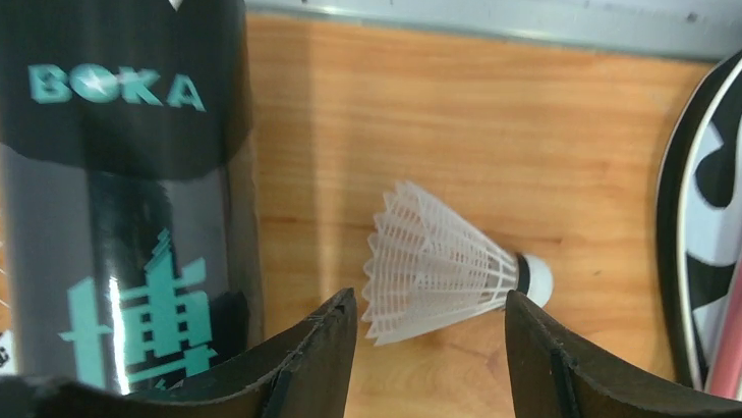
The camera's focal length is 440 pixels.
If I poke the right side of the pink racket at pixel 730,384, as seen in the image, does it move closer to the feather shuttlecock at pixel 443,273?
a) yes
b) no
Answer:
a
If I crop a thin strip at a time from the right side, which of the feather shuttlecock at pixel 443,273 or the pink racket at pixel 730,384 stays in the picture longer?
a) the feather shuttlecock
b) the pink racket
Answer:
a
